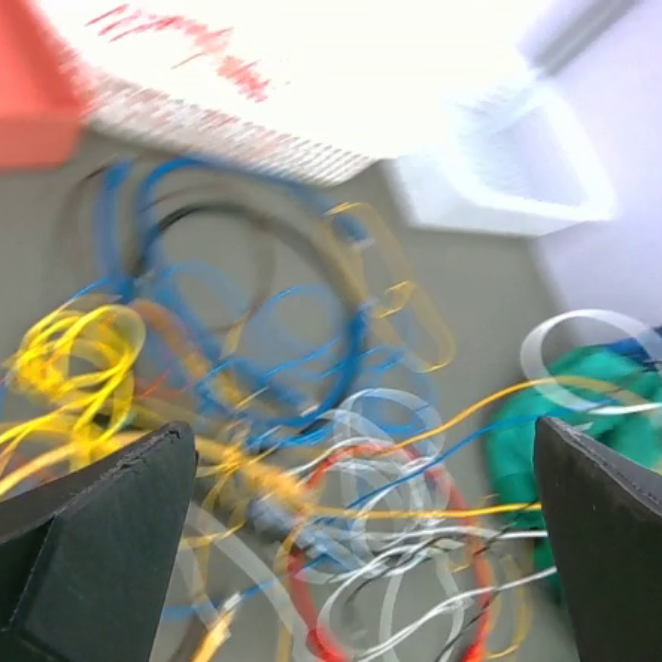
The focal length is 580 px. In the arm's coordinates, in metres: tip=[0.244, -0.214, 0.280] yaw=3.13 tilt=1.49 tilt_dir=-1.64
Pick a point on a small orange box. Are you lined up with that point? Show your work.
Small orange box: at (41, 125)
Where the gripper would land if lowered vertically: (83, 604)
Error right in the image ≈ -0.116 m
Error up in the image ≈ 0.268 m
Image right, in the arm's axes = (cos(yaw), sin(yaw)) = (cos(3.13), sin(3.13)) = (-1.000, 0.012)
Image up, in the arm's axes = (-sin(yaw), cos(yaw)) = (-0.012, -1.000)
Move = error right * image right + error up * image up = -0.116 * (-1.000, 0.012) + 0.268 * (-0.012, -1.000) = (0.113, -0.269) m
Goal = tip + move = (0.244, -0.214) + (0.113, -0.269) = (0.357, -0.483) m
Distance to move = sqrt(0.113^2 + (-0.269)^2) = 0.292 m
Lined up (within 0.02 m)? 0.292 >= 0.02, so no
